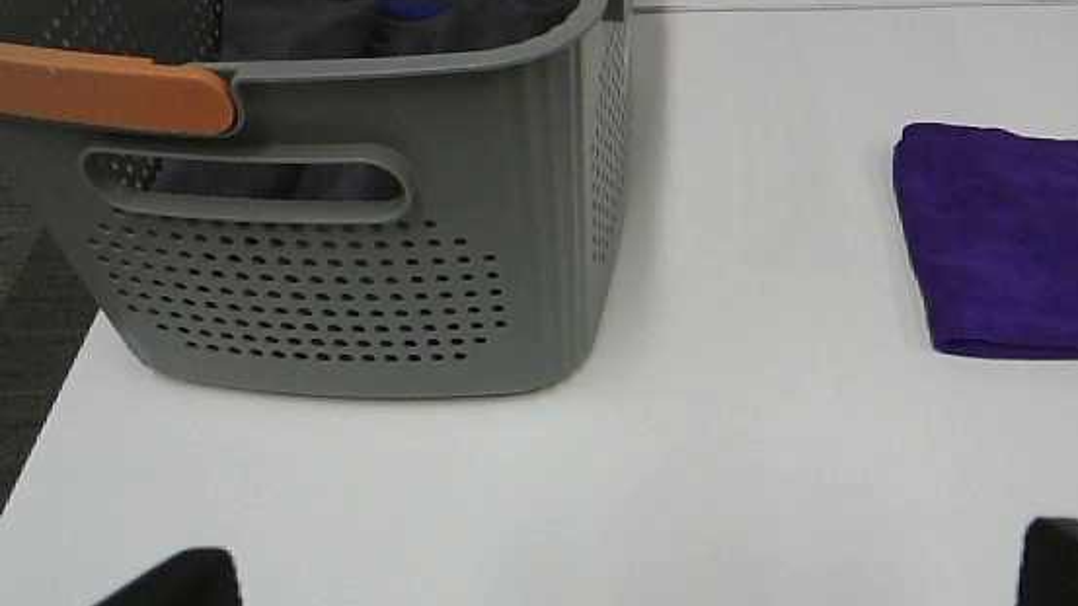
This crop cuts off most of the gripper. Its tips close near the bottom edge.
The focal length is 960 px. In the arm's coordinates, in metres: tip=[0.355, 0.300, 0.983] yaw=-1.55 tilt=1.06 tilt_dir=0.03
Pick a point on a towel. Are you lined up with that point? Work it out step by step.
Towel: pixel (1063, 244)
Going straight down, the gripper lands: below the picture
Offset right in the picture ≈ 0.221 m
Offset up in the picture ≈ 0.288 m
Picture right, in the arm's axes = (cos(yaw), sin(yaw)) = (cos(-1.55), sin(-1.55)) = (0.021, -1.000)
Picture up, in the arm's axes = (-sin(yaw), cos(yaw)) = (1.000, 0.021)
Move = offset right * picture right + offset up * picture up = 0.221 * (0.021, -1.000) + 0.288 * (1.000, 0.021) = (0.293, -0.215) m
New position = tip + move = (0.355, 0.300) + (0.293, -0.215) = (0.648, 0.085) m
Length of the move = sqrt(0.293^2 + (-0.215)^2) = 0.363 m
Lined up (within 0.02 m)? 0.363 >= 0.02, so no
